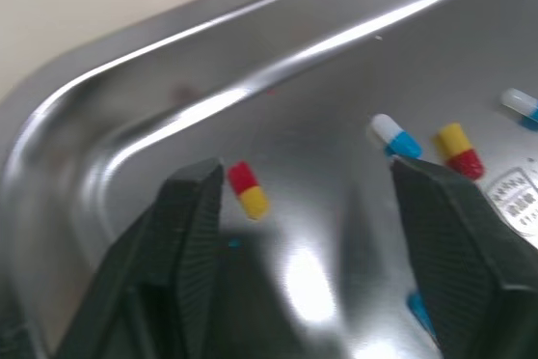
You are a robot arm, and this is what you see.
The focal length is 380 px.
Suppose a pointer is wrongly resting on the red-yellow capsule at (x=252, y=197) instead of the blue-white capsule at (x=530, y=107). To fix it, should it slide left or right in the picture?
Answer:
right
If the image were rotated 90 degrees clockwise, would the red-yellow capsule at (x=252, y=197) be above or below the blue-white capsule at (x=530, y=107)?
Answer:
above
If y coordinates were measured upward from the bottom edge of the photo, which of the blue-white capsule at (x=530, y=107) or the red-yellow capsule at (x=252, y=197) would have the larger y?
Answer:
the blue-white capsule
